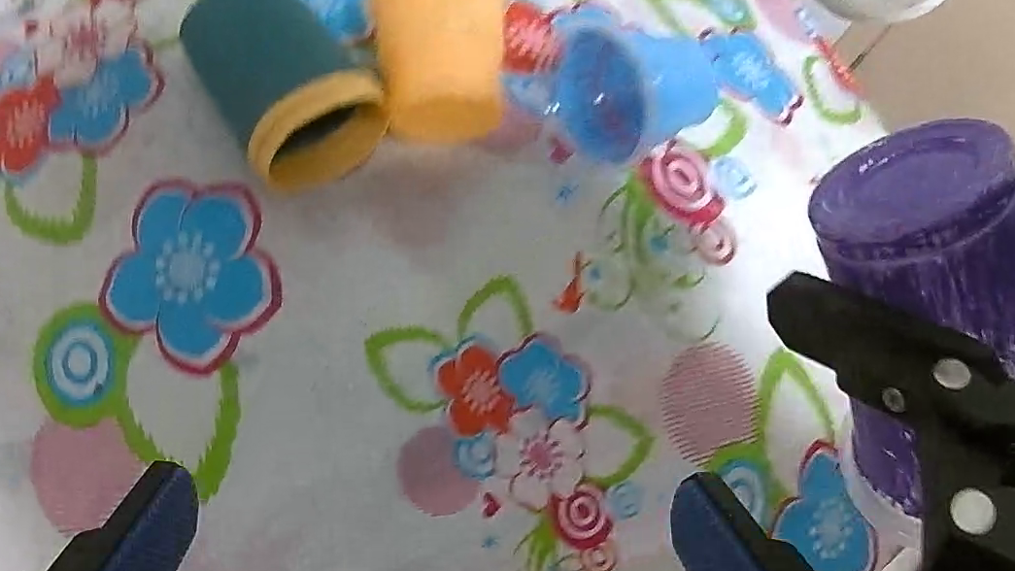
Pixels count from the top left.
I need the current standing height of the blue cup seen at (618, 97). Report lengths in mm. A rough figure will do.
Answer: 73 mm
